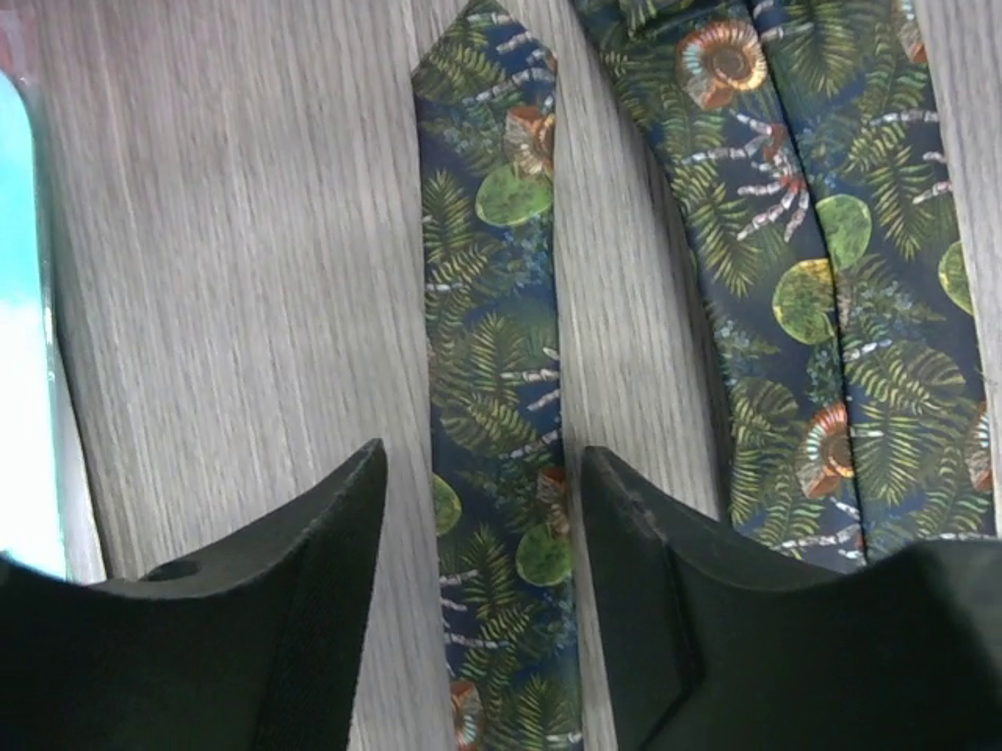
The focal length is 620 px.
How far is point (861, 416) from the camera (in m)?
0.133
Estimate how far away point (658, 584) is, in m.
0.076
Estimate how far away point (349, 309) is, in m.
0.162
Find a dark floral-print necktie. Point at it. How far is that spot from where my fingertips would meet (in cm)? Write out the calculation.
Where the fingertips would meet: at (488, 454), depth ≈ 14.9 cm
Dark floral-print necktie: at (486, 82), depth ≈ 14.5 cm
Ahead = object depth - fingertip depth = 14.5 - 14.9 = -0.4 cm
Right of the fingertips ≈ -0.1 cm
Down from the fingertips ≈ -8.9 cm
Straight-line distance = sqrt(ahead^2 + right^2 + down^2) = sqrt((-0.4)^2 + (-0.1)^2 + (-8.9)^2) = 8.9 cm
